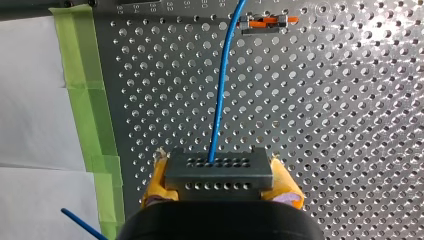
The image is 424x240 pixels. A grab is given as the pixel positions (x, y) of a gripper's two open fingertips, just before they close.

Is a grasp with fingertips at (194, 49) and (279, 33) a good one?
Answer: No

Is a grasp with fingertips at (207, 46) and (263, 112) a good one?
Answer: No

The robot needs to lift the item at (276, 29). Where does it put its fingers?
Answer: [[263, 48], [264, 1]]

